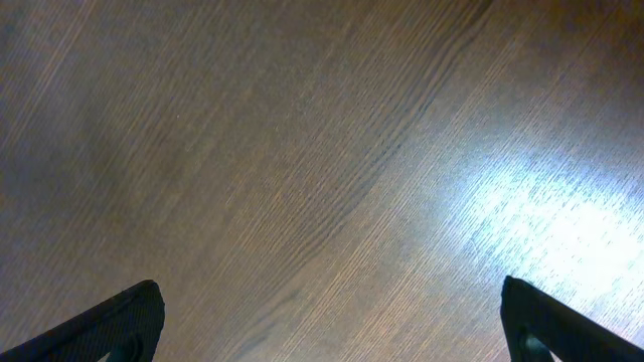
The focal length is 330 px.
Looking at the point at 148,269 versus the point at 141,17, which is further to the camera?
the point at 148,269

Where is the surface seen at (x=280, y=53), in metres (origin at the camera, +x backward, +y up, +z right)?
(-0.274, 0.106, -0.033)

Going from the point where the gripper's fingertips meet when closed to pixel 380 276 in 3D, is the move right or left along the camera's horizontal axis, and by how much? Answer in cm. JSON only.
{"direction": "right", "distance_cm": 5.6}

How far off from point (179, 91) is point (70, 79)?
0.302ft

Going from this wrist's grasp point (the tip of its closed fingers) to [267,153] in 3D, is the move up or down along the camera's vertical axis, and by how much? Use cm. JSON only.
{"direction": "up", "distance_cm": 5.8}

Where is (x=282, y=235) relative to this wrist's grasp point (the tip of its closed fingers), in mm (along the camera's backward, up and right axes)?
(-194, -15, -32)

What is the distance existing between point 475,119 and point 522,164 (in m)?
0.06

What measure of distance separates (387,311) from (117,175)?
0.27 metres

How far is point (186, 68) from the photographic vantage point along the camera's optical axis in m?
0.27

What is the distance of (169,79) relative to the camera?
274 millimetres

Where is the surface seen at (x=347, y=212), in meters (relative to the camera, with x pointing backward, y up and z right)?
(-0.288, -0.029, 0.025)

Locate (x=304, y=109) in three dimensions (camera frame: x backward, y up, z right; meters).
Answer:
(-0.278, 0.060, -0.012)

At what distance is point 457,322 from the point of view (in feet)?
0.98

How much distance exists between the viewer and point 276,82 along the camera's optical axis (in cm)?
27.6

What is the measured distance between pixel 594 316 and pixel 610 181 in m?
0.13

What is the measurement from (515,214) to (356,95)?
0.18 metres

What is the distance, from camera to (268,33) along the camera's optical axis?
0.27m

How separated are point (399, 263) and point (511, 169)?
12.9cm

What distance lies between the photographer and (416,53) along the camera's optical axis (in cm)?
27.5

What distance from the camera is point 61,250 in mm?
287

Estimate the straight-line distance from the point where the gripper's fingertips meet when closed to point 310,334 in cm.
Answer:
23.0

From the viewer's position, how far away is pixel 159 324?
0.09m

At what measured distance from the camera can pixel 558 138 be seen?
28.4cm
